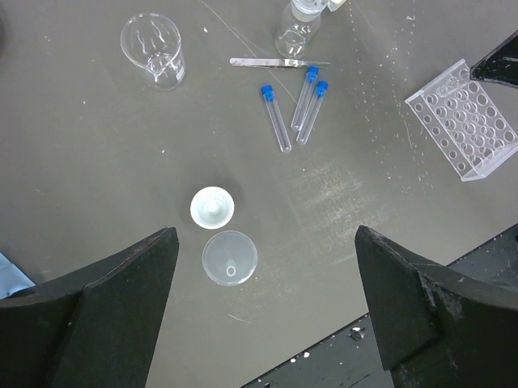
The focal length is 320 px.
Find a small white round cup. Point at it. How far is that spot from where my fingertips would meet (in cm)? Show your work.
Where the fingertips would meet: pixel (265, 235), depth ≈ 14.9 cm
Small white round cup: pixel (213, 202), depth ≈ 34.4 cm
Ahead = object depth − fingertip depth = 34.4 − 14.9 = 19.5 cm
Right of the fingertips ≈ -5.5 cm
Down from the fingertips ≈ -1.0 cm
Total distance = √(ahead² + right² + down²) = √(19.5² + (-5.5)² + (-1.0)²) = 20.3 cm
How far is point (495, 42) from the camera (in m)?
0.44
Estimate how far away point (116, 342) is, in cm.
9.0
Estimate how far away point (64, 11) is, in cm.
37.1
